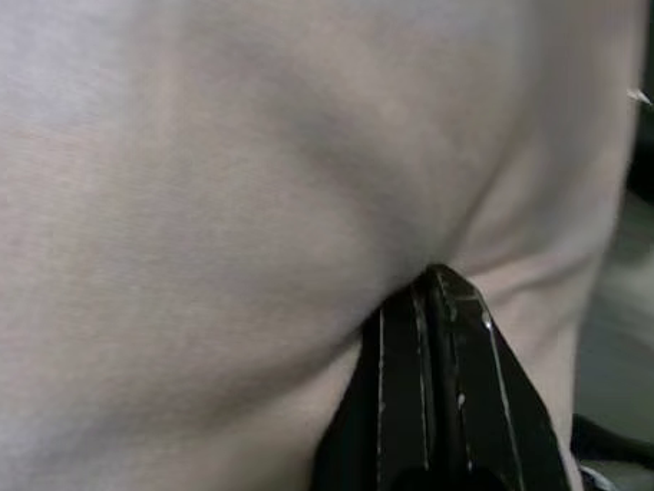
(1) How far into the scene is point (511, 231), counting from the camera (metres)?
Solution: 0.106 m
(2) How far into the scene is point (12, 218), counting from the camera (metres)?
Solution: 0.057 m
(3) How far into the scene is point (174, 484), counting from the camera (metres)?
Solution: 0.064 m
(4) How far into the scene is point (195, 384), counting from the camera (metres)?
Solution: 0.063 m
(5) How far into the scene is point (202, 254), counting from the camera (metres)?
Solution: 0.062 m
